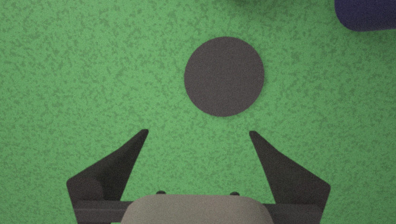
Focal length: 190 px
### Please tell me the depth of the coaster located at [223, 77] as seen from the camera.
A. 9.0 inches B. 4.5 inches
A

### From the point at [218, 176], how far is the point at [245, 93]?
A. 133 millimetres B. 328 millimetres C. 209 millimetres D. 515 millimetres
A

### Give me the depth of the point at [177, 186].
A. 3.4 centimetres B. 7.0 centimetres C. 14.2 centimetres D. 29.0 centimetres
D

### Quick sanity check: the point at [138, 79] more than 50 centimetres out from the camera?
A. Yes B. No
B

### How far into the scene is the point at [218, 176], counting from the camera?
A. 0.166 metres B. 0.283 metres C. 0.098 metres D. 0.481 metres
B

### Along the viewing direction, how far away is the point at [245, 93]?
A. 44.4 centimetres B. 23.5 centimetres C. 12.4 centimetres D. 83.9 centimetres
B

